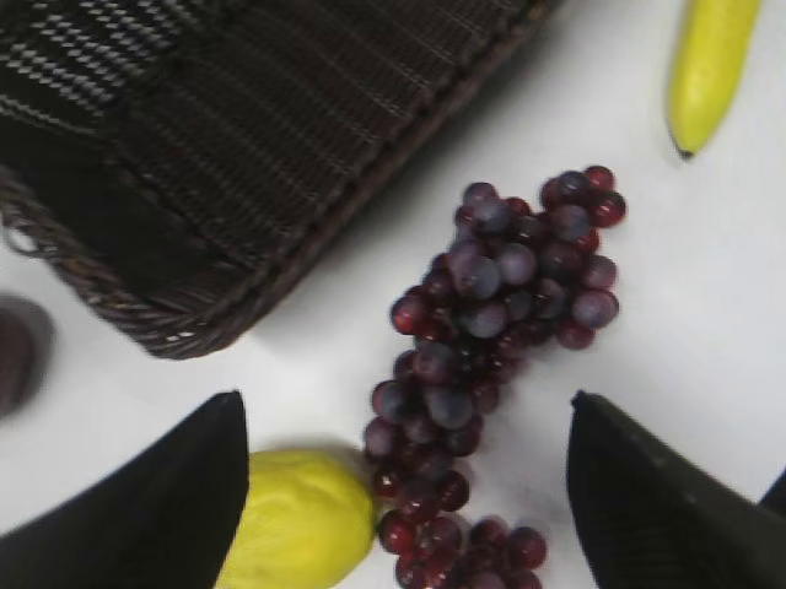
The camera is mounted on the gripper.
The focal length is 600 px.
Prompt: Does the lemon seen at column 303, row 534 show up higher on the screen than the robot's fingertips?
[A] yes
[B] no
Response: B

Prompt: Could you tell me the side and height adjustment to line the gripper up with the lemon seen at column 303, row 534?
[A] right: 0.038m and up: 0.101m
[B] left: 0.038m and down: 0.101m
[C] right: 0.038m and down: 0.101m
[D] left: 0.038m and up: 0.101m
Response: B

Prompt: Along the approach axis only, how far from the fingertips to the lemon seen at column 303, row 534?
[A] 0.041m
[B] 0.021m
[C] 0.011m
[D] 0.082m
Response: D

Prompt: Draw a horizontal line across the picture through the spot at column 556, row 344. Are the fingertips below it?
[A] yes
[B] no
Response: A

